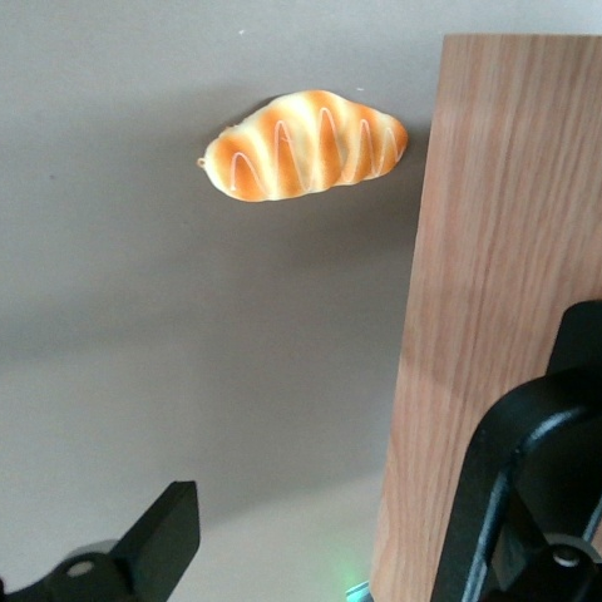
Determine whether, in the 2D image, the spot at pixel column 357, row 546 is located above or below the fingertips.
below
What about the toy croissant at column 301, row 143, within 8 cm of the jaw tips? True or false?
false
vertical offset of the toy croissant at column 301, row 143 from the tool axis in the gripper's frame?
12.8 cm up
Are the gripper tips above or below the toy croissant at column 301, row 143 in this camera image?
below
